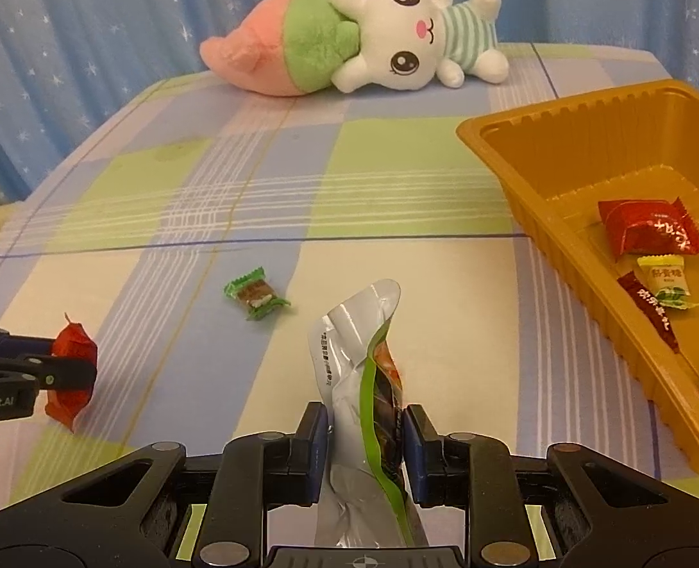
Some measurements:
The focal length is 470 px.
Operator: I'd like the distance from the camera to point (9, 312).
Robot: about 37.2 cm
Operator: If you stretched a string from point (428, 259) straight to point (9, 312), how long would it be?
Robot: about 38.0 cm
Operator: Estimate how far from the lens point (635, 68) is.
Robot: about 47.7 cm
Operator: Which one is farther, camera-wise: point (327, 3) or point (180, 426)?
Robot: point (327, 3)
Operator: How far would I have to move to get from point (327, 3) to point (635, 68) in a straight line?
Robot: about 38.0 cm
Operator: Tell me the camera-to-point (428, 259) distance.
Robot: about 31.0 cm
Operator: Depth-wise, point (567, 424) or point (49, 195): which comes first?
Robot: point (567, 424)
